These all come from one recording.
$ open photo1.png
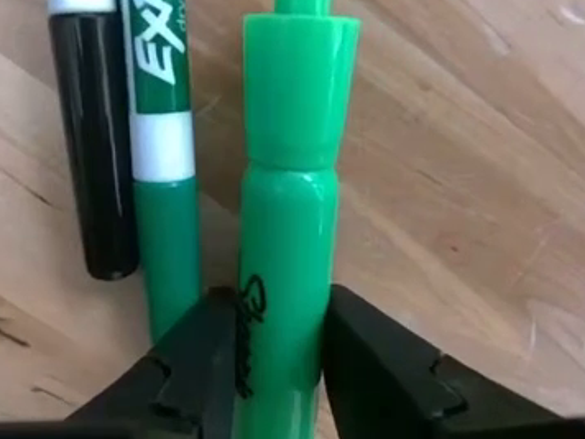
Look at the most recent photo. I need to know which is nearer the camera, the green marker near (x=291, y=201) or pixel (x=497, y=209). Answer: Going with the green marker near (x=291, y=201).
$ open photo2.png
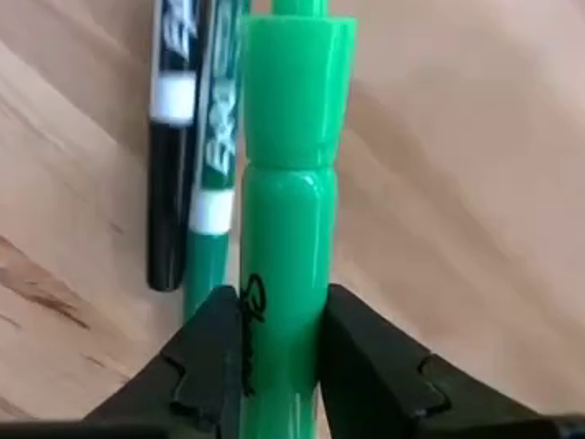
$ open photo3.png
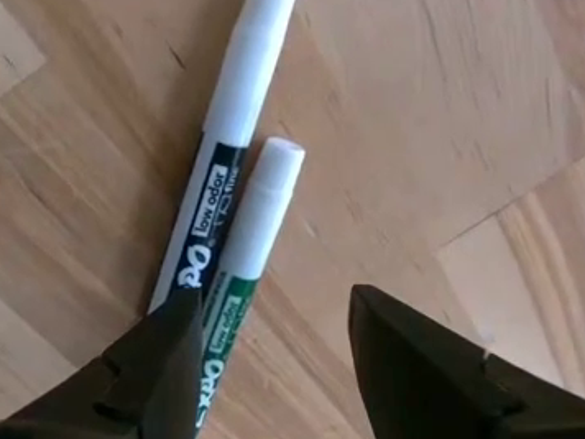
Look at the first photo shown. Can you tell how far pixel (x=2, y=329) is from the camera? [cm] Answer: It's roughly 10.4 cm from the lens.
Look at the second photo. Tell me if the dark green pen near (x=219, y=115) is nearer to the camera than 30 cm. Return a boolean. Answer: true
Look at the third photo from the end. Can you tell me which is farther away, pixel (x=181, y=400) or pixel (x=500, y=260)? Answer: Farther: pixel (x=500, y=260)
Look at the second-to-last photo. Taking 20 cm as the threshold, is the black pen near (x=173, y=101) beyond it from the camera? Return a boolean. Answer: false
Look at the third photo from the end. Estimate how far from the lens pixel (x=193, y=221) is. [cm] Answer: 9.0 cm from the camera.
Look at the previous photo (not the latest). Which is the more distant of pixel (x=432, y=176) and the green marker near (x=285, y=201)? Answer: Pixel (x=432, y=176) sits farther back.
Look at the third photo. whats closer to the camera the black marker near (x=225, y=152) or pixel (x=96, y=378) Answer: Pixel (x=96, y=378) is closest.
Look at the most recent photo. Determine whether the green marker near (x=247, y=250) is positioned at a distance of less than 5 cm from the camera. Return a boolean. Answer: false
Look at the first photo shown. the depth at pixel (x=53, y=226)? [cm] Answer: 9.8 cm, roughly.
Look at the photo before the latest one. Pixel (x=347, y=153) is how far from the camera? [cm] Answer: Maybe 14.3 cm.
